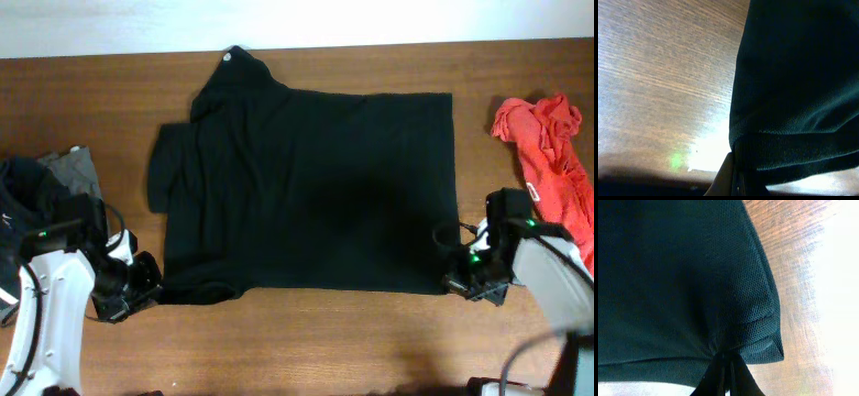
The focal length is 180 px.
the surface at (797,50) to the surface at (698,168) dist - 18.1 cm
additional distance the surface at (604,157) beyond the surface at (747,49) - 5.0 cm
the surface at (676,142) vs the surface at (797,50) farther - the surface at (676,142)
